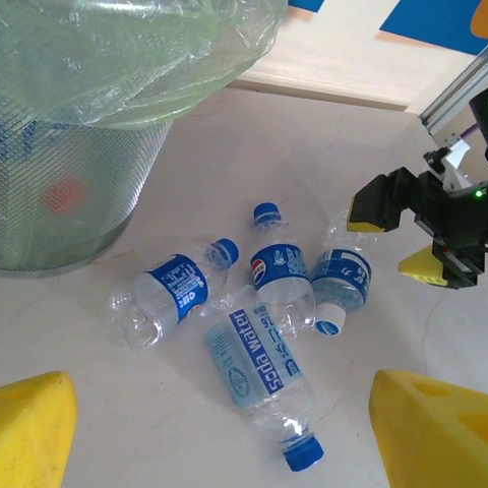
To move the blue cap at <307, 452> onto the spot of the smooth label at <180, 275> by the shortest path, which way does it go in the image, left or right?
left
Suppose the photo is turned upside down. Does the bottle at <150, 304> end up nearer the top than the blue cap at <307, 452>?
no
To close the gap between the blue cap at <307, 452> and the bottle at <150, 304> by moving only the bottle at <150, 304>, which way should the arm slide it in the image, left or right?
right
